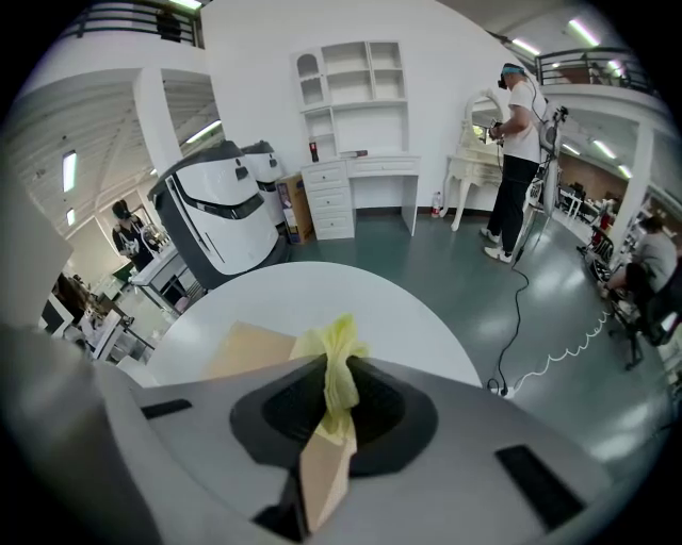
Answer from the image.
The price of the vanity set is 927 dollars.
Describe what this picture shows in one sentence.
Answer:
A wide-angle view from a gripper shows a large indoor workspace with a green floor, white furniture and several people.
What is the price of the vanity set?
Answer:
The vanity set's price is 927 dollars.
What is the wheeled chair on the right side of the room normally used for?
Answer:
It is normally used for sitting on while working.
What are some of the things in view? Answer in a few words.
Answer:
White desk with shelves, round table, people, cables, cardboard box
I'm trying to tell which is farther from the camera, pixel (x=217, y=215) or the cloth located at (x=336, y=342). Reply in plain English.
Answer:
Between pixel (x=217, y=215) and the cloth located at (x=336, y=342), the more distant from the lens is pixel (x=217, y=215).
